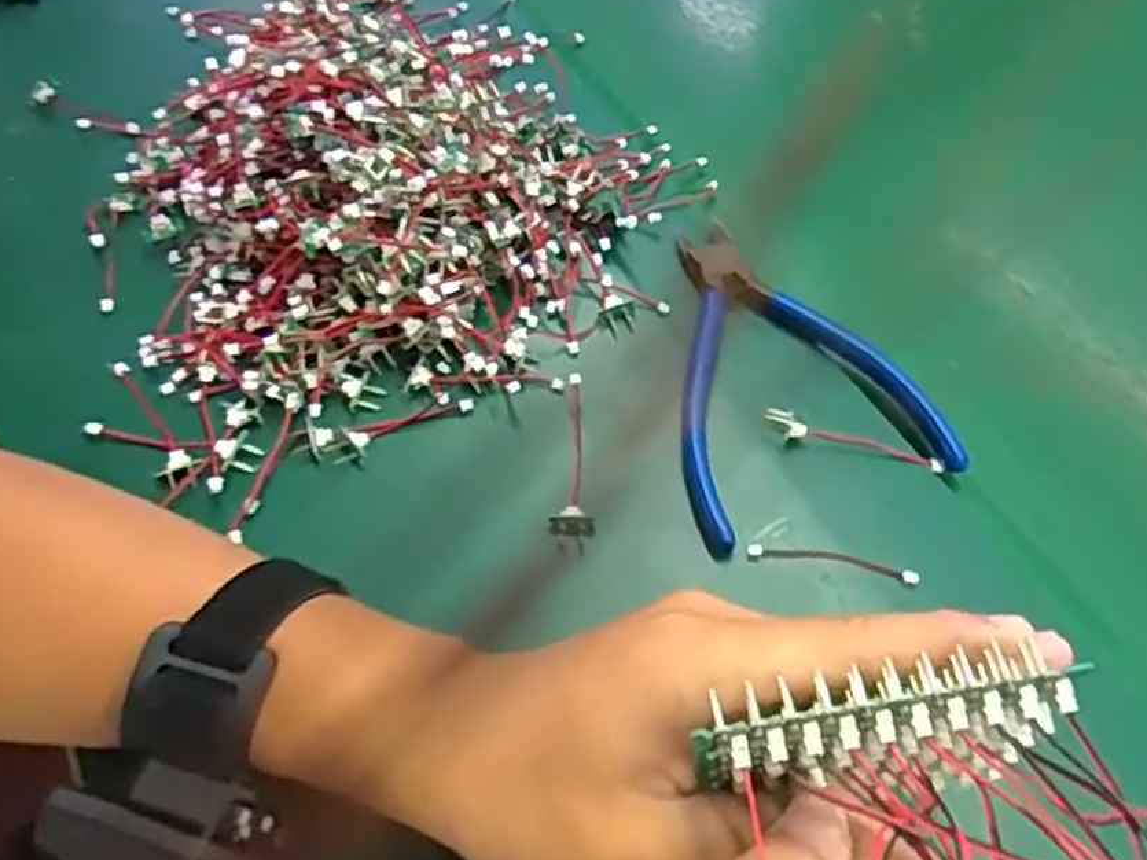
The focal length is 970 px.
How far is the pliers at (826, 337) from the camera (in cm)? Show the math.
Edge pixels: (714, 225), (714, 561)
True size across the view ≈ 13.3 cm
Size in pixels = 561 - 225 = 336 px
Distance from the camera = focal length × true size / size in pixels = 970 × 13.3 / 336 = 38.4 cm
